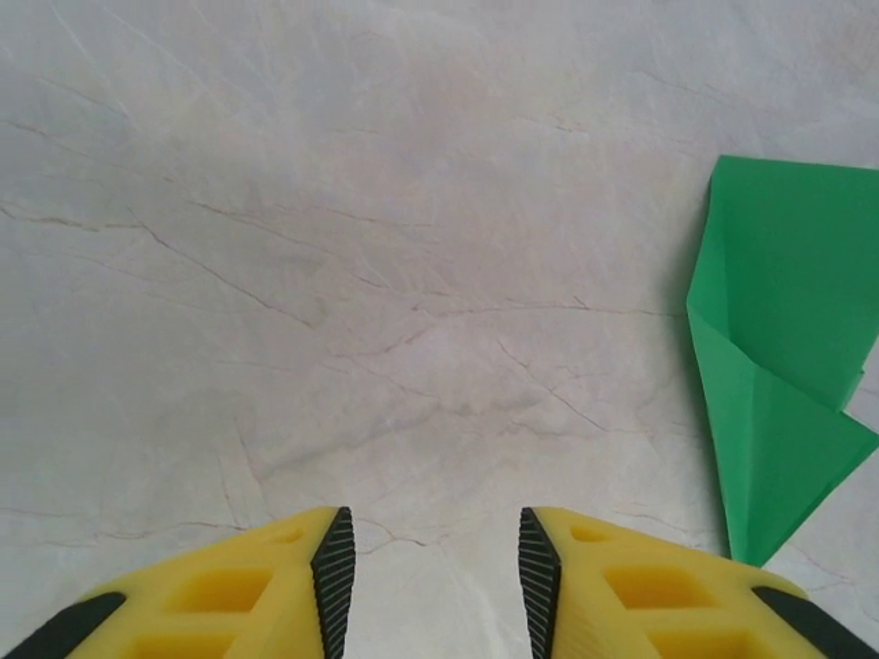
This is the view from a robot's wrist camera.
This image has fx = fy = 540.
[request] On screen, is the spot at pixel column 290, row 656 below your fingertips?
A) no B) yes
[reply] B) yes
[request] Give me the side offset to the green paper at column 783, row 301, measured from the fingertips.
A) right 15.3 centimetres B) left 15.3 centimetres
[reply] A) right 15.3 centimetres
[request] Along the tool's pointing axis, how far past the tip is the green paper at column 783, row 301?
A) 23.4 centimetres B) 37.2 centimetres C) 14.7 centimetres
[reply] C) 14.7 centimetres
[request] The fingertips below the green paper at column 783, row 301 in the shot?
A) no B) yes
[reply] B) yes
